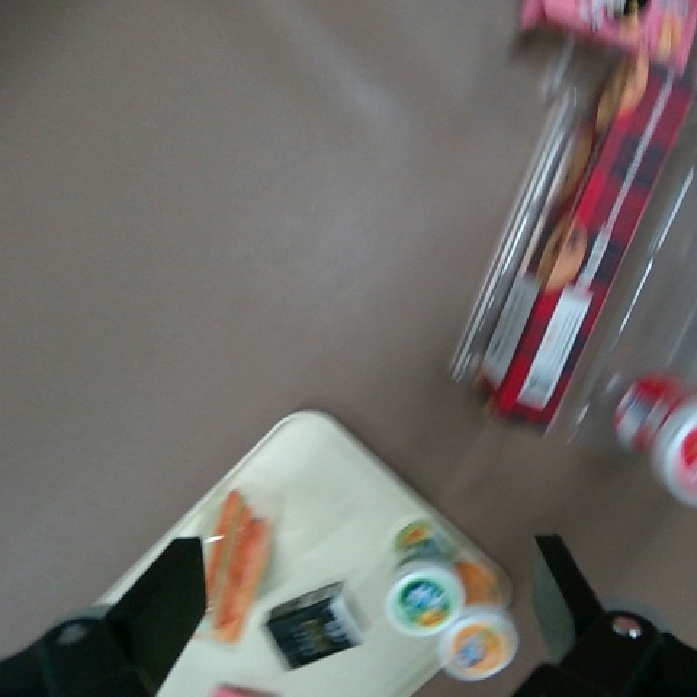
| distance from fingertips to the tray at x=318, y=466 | 13.5 inches. |
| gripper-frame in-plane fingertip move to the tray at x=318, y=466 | Left: 2.8 inches / down: 3.6 inches. |
